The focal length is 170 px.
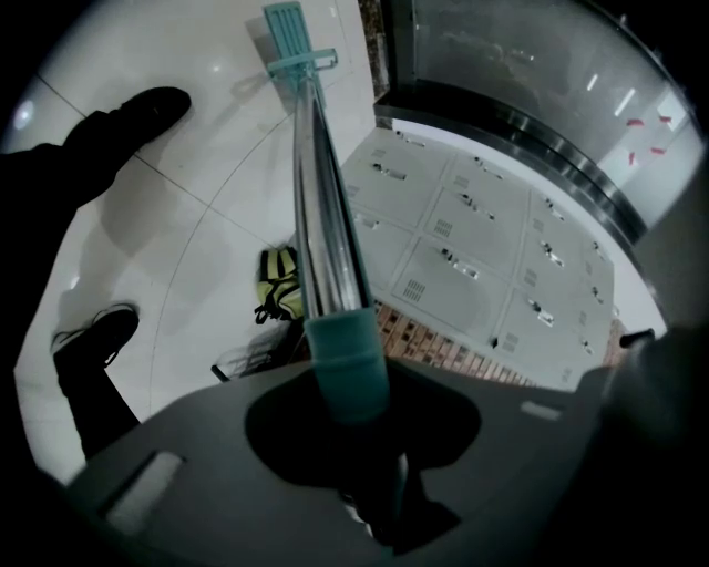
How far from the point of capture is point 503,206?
580mm

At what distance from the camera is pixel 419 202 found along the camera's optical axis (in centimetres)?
64.7

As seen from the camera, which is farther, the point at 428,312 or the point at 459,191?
the point at 459,191

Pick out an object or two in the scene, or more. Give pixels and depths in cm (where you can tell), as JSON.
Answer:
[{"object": "shiny metal tube", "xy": [325, 220]}, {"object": "teal collar", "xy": [346, 360]}, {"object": "bag", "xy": [279, 281], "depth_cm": 62.8}, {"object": "lockers", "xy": [487, 244], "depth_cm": 56.6}]

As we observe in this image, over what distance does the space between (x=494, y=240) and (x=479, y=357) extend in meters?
0.70

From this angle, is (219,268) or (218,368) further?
(218,368)

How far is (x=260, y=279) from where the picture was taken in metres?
0.60

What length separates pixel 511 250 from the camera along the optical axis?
54.2 centimetres

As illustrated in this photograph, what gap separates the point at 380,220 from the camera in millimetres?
659

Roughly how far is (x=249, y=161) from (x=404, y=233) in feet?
1.92

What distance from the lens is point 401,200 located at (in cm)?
66.1

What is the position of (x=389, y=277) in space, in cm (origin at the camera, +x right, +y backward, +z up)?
(12.4, -61.3, 1.8)

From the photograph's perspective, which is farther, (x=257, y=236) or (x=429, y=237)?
(x=429, y=237)

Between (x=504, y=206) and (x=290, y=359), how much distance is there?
1453 mm

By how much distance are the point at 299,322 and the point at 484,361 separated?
3.851ft

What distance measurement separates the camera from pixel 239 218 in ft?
1.47

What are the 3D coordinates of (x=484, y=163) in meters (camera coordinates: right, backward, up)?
(0.671, -0.633, 0.622)

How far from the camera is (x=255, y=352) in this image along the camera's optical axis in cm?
82.7
